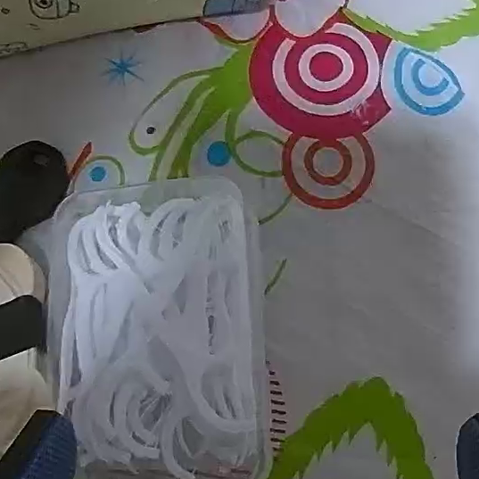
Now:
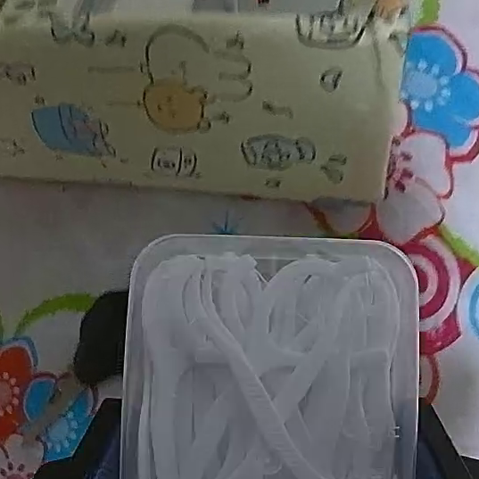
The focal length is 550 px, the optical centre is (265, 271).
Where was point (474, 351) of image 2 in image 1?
[408, 123]
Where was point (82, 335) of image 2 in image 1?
out of view
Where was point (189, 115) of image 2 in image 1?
out of view
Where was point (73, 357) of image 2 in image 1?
out of view
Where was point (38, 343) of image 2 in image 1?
out of view
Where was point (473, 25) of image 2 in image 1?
out of view
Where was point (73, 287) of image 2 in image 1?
out of view
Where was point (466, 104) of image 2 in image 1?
out of view
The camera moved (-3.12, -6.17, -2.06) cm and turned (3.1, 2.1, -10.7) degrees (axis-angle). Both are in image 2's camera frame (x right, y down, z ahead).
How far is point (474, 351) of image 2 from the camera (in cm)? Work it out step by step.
Same point in image 1: (408, 123)
Lens distortion: too large to triangulate
Depth ≈ 20.0 cm
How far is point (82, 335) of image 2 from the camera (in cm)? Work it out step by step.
Same point in image 1: out of view, so can't triangulate
Depth ≈ 20.1 cm
